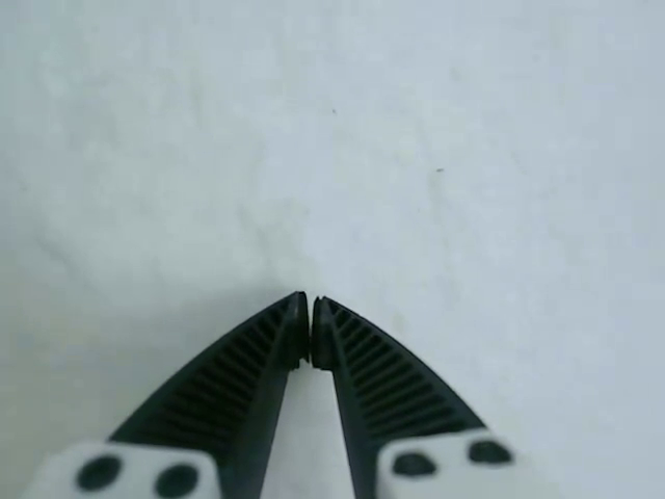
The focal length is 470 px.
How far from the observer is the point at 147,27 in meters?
0.14

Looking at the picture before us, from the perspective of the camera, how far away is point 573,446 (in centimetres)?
16.9

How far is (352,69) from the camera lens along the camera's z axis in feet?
0.51

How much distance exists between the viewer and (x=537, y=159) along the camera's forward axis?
0.570ft

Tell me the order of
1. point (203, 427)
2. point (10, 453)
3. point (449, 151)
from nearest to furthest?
point (203, 427) → point (10, 453) → point (449, 151)

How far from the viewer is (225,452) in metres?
0.08

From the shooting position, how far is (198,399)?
0.298 feet

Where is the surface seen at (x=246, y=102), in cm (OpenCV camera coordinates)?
(-2.9, -4.6, 14.5)

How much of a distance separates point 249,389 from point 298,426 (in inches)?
2.48

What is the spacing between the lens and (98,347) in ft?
0.44

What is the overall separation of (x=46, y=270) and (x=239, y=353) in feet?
0.22

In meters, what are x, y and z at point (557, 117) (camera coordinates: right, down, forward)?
(0.081, -0.050, 0.177)

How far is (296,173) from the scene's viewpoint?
0.15m

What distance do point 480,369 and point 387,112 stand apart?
9.4 centimetres

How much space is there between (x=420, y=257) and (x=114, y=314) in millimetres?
96

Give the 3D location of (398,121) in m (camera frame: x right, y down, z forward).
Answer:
(0.019, -0.044, 0.159)

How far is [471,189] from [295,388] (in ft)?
0.30

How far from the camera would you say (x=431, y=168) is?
0.16m

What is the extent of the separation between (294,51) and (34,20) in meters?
0.07

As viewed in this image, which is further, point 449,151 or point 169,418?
point 449,151

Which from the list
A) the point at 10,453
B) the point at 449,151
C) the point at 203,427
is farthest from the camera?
the point at 449,151

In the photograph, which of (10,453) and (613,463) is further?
(613,463)

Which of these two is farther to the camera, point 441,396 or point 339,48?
point 339,48
